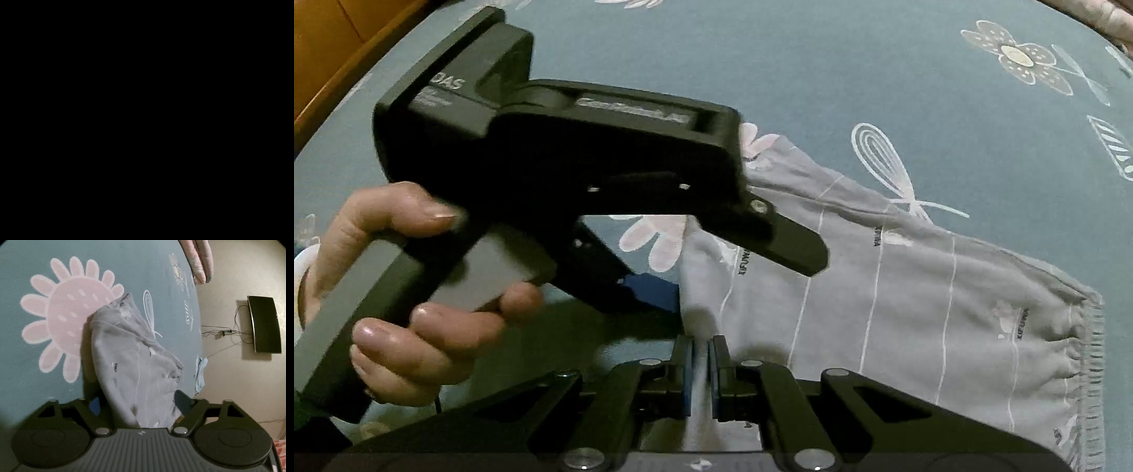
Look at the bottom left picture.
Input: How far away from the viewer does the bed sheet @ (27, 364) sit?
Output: 2.9 in
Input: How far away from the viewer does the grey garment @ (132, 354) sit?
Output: 6.9 in
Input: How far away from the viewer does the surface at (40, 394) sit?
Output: 3.3 in
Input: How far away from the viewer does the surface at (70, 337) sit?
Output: 4.3 in
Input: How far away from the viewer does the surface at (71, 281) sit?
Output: 3.9 in
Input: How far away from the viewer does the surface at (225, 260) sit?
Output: 47.9 in
